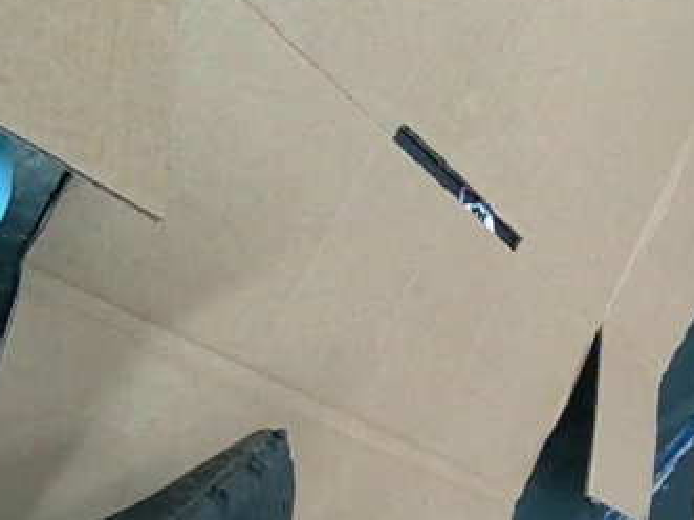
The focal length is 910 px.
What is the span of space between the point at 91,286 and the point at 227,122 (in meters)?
0.04

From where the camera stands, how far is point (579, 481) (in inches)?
12.44

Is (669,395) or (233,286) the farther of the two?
(669,395)

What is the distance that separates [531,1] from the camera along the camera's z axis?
0.23 m

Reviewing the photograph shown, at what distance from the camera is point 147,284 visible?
17.9 cm

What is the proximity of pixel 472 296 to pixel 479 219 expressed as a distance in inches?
0.84

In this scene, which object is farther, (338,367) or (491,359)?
(491,359)

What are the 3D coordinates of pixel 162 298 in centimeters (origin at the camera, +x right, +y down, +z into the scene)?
(-3.4, 0.8, 18.2)

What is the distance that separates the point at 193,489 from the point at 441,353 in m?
0.13

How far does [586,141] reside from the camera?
0.26 metres

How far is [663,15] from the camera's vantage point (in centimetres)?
27.2

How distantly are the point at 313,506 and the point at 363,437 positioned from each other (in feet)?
0.08

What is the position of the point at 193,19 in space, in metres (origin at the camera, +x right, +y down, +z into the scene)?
(-0.026, -0.042, 0.172)

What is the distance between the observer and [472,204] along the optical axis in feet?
0.77

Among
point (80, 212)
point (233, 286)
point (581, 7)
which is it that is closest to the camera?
point (80, 212)

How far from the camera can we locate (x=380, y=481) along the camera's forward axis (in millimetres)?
234

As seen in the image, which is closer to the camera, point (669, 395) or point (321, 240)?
point (321, 240)

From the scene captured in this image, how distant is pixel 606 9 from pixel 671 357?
5.89 inches

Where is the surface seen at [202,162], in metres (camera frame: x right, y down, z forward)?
(-0.026, -0.018, 0.180)

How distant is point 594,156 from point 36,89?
177 millimetres

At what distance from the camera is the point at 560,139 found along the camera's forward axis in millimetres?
253

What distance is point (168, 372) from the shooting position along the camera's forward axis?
0.19 m

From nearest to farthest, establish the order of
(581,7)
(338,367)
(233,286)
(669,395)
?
(233,286) < (338,367) < (581,7) < (669,395)
